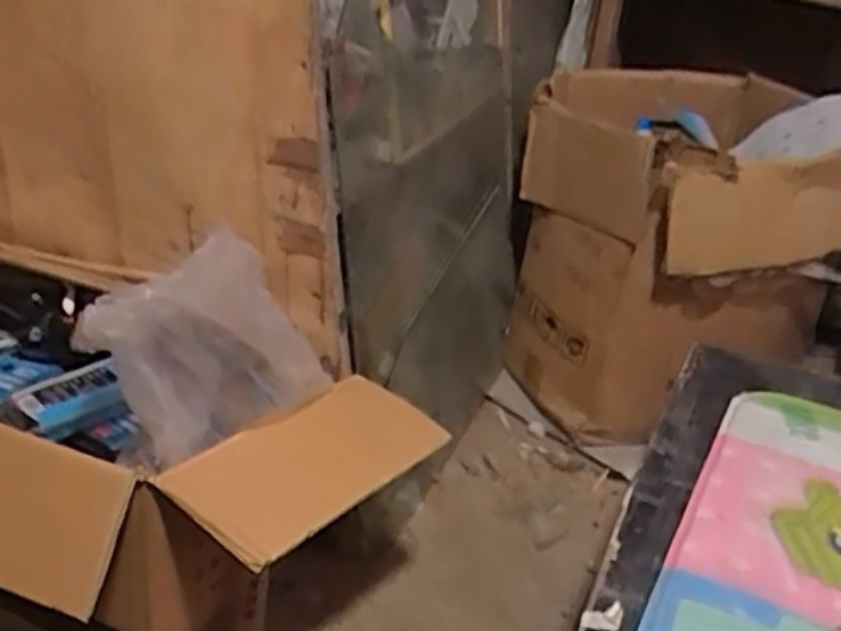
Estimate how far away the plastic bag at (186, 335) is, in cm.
77.6
